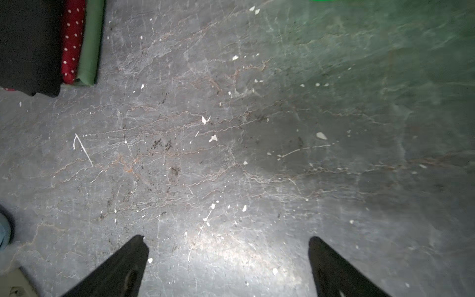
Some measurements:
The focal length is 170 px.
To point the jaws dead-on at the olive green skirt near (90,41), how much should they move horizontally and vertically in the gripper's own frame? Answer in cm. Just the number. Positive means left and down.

21.2, -11.1

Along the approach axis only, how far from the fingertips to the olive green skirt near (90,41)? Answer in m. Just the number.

0.230

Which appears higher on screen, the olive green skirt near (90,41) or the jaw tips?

the olive green skirt near (90,41)

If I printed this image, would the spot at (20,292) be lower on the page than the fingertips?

yes

